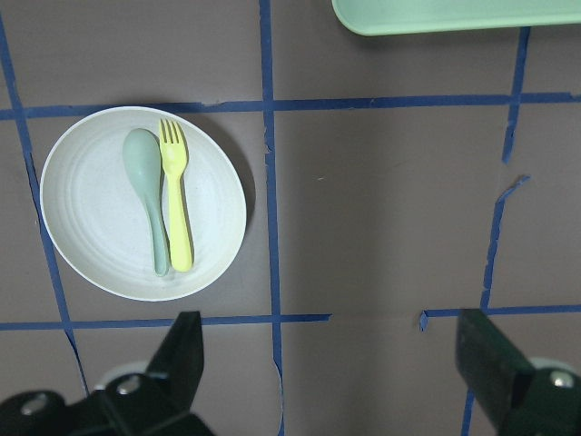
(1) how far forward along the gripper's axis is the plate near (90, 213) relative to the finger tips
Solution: That'd be 10.8 inches.
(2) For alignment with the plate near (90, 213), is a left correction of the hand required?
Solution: Yes
